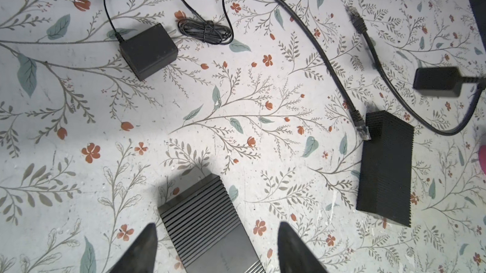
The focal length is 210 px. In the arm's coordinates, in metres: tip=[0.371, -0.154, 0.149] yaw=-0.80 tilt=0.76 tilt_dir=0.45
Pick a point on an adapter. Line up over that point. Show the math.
Adapter: pixel (148, 51)
Going straight down, the gripper lands at: (181, 203)
Gap right in the picture ≈ -0.039 m
Gap up in the picture ≈ 0.138 m
Picture right, in the arm's axes = (cos(yaw), sin(yaw)) = (cos(-0.80), sin(-0.80)) = (0.697, -0.717)
Picture up, in the arm's axes = (-sin(yaw), cos(yaw)) = (0.717, 0.697)
Move = gap right × picture right + gap up × picture up = -0.039 × (0.697, -0.717) + 0.138 × (0.717, 0.697) = (0.072, 0.124) m
New position = tip + move = (0.371, -0.154) + (0.072, 0.124) = (0.443, -0.030) m
Length of the move = √(0.072² + 0.124²) = 0.143 m
Lined up before the move (within 0.02 m)? 0.143 ≥ 0.02, so no
